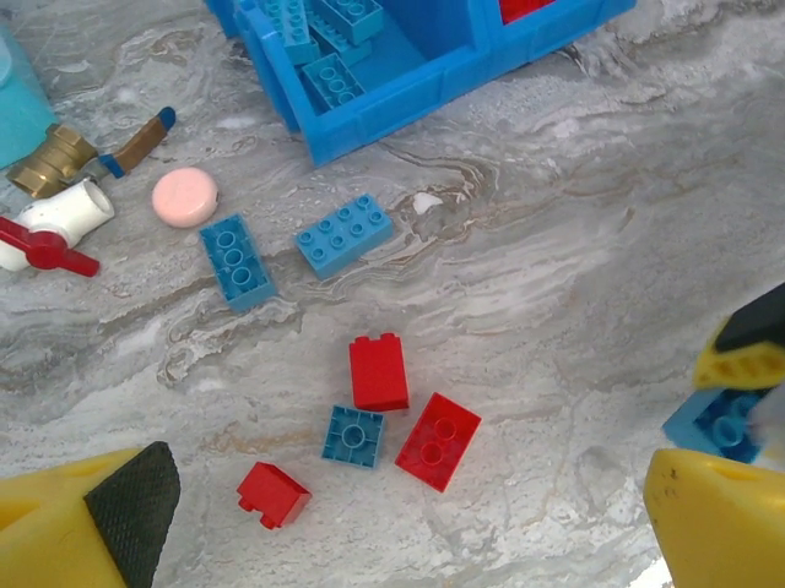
**Question:** Right or left: which way to slide the gripper toward the red handle? Tell me briefly.
**Answer:** To line up with the red handle, the gripper must shift left.

**Question:** Right or left: which way to slide the gripper toward the pink disc? Tell me briefly.
**Answer:** To line up with the pink disc, the gripper must shift left.

**Question:** Right or left: which way to slide the gripper toward the eight-stud blue brick near <247, 284>? Tell me briefly.
**Answer:** To line up with the eight-stud blue brick near <247, 284>, the gripper must shift left.

**Question:** Right or left: which way to slide the gripper toward the red lego near <434, 447>? Tell me briefly.
**Answer:** To line up with the red lego near <434, 447>, the gripper must shift right.

